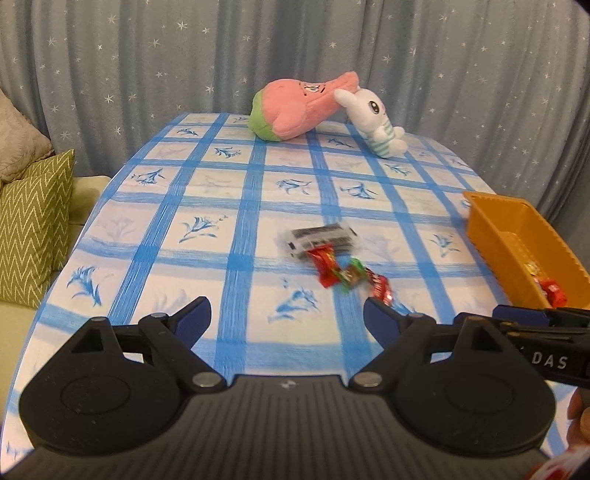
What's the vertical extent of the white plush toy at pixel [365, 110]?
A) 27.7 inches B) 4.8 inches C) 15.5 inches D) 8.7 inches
B) 4.8 inches
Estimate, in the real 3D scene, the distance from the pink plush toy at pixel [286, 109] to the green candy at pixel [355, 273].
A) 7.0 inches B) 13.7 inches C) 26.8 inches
B) 13.7 inches
